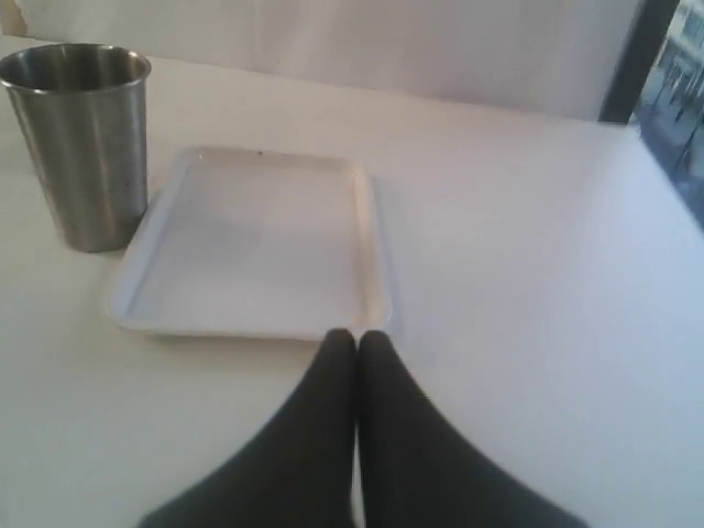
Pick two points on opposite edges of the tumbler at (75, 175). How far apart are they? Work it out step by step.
Real span ≈ 14.0 cm
Edge pixels: (75, 44), (75, 249)
Apparent span = 249 − 44 = 205 px
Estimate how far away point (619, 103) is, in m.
0.709
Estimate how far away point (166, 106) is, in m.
0.611
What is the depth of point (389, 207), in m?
0.493
